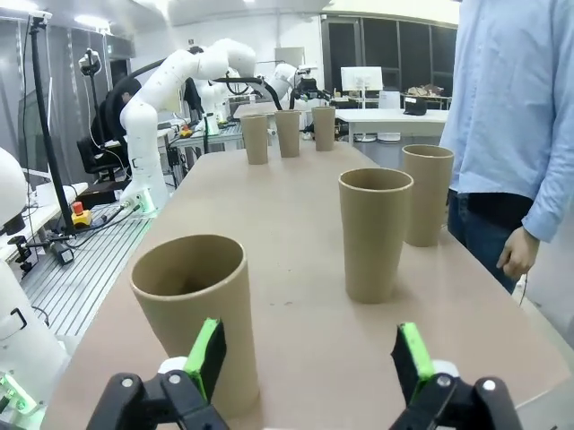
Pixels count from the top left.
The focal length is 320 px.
Can you estimate how far the spot at (x=314, y=57) is from the spot at (x=520, y=131) (m)?
~5.763 m.
Which is nearest the camera out of the spot at (x=214, y=28) and the spot at (x=520, y=131)?
The spot at (x=520, y=131).
Determine the distance from the spot at (x=313, y=214) to the spot at (x=214, y=28). (Unit: m)
~5.959 m.
the spot at (x=110, y=227) vs the spot at (x=488, y=154), which is further away
The spot at (x=110, y=227).
What's the distance from my viewpoint to the spot at (x=115, y=332) (m)?
~0.378 m.
